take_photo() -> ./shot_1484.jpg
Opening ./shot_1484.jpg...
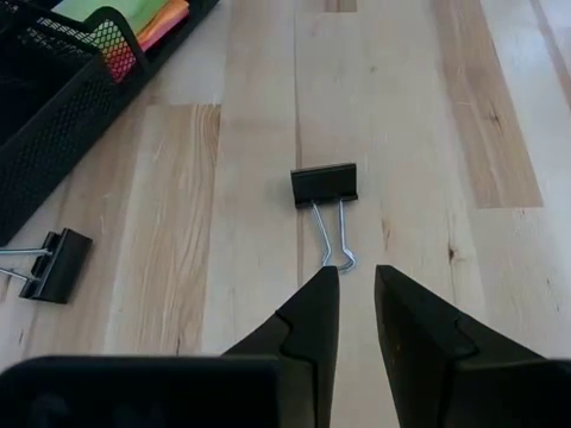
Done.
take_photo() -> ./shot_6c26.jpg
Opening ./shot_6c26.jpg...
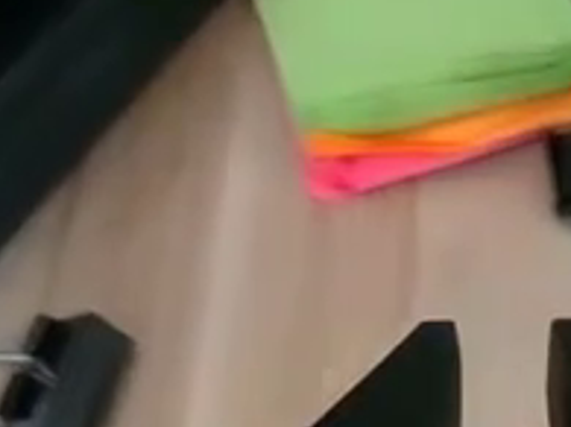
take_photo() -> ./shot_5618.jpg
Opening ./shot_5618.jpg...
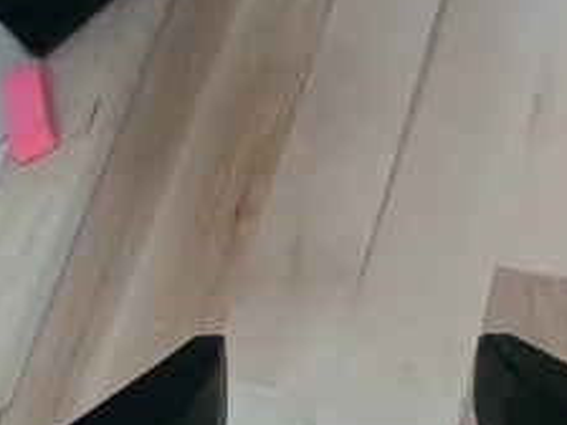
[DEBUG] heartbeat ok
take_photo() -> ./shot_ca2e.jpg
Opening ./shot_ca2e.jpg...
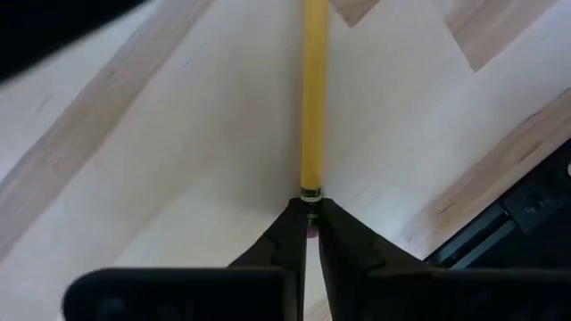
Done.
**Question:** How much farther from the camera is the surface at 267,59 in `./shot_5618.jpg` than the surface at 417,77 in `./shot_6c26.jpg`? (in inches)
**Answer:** 4.7 inches.

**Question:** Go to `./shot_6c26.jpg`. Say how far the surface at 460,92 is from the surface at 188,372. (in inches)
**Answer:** Around 3.4 inches.

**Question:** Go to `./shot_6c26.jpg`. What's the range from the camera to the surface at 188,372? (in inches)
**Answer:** Around 7.9 inches.

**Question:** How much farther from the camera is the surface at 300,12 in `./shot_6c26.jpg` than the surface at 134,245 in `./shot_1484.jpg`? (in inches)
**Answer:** 1.4 inches.

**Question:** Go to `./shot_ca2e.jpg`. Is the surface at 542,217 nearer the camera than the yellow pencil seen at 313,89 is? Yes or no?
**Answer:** No.

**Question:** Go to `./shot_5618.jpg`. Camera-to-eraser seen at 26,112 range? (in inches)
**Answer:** Around 14.4 inches.

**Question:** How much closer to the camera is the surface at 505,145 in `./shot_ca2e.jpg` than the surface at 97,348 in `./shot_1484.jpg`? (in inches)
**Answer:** 2.5 inches.

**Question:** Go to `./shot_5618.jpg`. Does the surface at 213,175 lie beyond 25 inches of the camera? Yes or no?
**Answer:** No.

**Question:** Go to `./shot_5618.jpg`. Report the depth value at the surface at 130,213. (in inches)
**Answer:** Around 12.9 inches.

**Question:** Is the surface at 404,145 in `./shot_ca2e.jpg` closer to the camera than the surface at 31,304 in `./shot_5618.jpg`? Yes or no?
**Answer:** Yes.

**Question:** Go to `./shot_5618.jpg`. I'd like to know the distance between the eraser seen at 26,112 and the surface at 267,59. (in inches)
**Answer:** Around 4.4 inches.

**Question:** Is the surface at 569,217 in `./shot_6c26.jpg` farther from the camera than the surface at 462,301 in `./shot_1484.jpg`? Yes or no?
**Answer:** Yes.

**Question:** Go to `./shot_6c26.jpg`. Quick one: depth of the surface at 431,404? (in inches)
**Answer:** Around 3.2 inches.

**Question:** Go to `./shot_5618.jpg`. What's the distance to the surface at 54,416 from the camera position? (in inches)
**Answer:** Around 11.8 inches.

